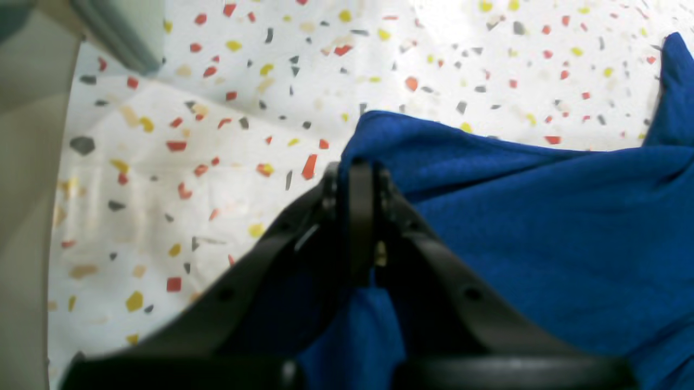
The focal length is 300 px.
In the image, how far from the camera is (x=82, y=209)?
0.203m

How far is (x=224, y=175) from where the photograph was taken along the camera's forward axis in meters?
0.220

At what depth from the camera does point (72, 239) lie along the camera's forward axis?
198mm

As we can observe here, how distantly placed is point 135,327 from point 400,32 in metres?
0.302

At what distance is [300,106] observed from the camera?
235 millimetres

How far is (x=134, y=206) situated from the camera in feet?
0.684

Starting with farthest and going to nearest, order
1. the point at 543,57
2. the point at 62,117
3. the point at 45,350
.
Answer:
1. the point at 543,57
2. the point at 62,117
3. the point at 45,350

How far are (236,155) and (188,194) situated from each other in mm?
44

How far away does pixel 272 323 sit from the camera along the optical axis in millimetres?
72

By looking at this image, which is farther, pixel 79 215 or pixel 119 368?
pixel 79 215

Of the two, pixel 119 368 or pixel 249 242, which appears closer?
pixel 119 368

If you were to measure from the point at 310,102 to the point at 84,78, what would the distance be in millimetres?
170

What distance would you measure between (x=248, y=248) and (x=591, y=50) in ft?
1.128

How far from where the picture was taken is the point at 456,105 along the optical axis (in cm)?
24.6

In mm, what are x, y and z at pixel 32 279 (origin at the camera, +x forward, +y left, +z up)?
(190, 210, -54)

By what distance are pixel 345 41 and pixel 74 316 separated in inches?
11.06

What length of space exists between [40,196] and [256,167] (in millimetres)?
146

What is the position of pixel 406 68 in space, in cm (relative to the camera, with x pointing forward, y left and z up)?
(24.9, -4.7, 11.0)

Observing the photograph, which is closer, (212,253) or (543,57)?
(212,253)

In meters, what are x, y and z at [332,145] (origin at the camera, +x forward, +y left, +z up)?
(0.232, 0.015, 0.041)

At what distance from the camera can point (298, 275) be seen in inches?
3.39

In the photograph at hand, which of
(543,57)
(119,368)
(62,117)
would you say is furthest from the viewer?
(543,57)

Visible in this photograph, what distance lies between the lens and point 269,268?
2.81 inches
